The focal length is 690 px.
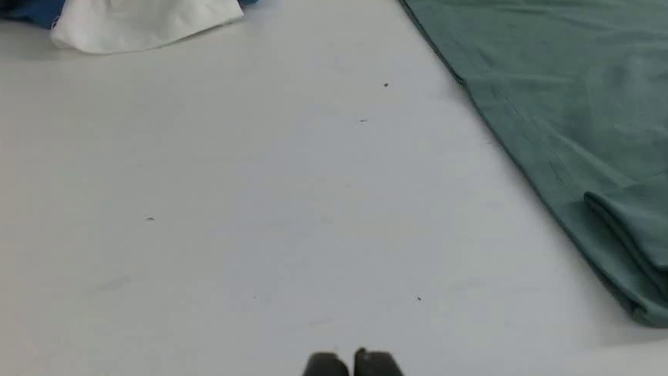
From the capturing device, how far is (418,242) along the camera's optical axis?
32.9 centimetres

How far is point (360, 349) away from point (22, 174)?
236 mm

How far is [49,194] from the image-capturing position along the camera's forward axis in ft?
1.237

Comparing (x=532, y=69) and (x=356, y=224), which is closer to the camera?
(x=356, y=224)

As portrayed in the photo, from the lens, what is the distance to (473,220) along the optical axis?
340mm

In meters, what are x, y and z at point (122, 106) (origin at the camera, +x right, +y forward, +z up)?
(-0.136, 0.452, 0.052)

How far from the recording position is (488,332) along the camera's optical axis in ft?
0.923

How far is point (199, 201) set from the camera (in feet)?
1.195

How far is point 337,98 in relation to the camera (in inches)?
17.53

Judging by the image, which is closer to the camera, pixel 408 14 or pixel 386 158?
pixel 386 158

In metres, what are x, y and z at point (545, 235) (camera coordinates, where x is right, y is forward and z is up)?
(0.101, 0.329, -0.023)

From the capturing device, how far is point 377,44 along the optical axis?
0.503 meters

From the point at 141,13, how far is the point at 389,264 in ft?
1.066

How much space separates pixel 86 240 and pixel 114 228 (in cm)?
1.4

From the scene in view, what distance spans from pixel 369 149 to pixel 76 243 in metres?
0.165

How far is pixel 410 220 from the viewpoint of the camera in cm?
34.2

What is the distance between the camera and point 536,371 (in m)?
0.264

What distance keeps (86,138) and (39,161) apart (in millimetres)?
32

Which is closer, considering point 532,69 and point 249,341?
point 249,341

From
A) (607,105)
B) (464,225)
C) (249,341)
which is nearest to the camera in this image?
(249,341)

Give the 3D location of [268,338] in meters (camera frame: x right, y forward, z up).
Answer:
(-0.027, 0.285, -0.063)

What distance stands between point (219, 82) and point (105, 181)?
0.120 metres

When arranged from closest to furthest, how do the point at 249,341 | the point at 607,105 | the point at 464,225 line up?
the point at 249,341 → the point at 464,225 → the point at 607,105
